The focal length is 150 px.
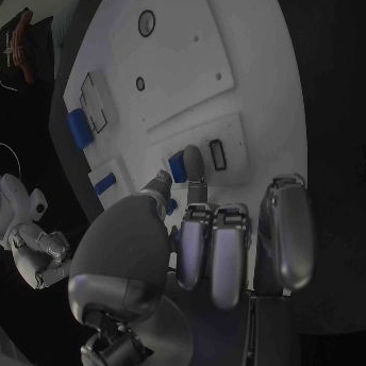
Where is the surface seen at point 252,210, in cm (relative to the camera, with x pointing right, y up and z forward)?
(7.3, -2.3, 14.2)

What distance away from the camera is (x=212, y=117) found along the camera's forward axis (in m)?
0.127

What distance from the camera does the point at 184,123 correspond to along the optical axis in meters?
0.144

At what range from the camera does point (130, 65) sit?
13.4 centimetres

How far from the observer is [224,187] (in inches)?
5.95

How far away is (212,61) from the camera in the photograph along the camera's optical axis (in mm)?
98

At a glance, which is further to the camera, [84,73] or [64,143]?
[64,143]

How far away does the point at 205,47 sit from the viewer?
95 millimetres

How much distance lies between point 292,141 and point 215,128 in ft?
0.214

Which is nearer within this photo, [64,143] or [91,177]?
[91,177]

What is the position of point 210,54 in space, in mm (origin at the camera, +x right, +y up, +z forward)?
(23, 80, 96)

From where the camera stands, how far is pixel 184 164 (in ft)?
0.428

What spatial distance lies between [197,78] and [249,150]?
6.6cm

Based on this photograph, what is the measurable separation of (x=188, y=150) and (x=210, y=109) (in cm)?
3.6

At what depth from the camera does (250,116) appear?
109mm

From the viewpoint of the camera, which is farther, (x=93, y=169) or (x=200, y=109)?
(x=93, y=169)

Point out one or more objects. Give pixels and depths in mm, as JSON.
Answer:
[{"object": "peg", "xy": [175, 165], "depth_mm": 139}]

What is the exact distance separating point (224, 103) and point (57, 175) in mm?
1286
